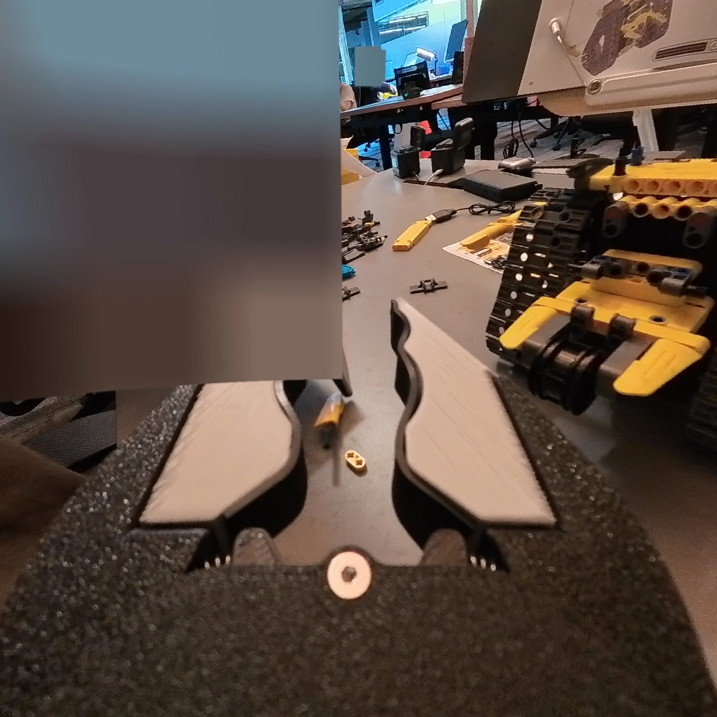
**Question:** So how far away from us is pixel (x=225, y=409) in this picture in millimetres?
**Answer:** Maybe 85 mm.

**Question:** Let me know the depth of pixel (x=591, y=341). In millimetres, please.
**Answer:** About 179 mm.

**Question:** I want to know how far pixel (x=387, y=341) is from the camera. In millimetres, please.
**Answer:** Close to 321 mm.

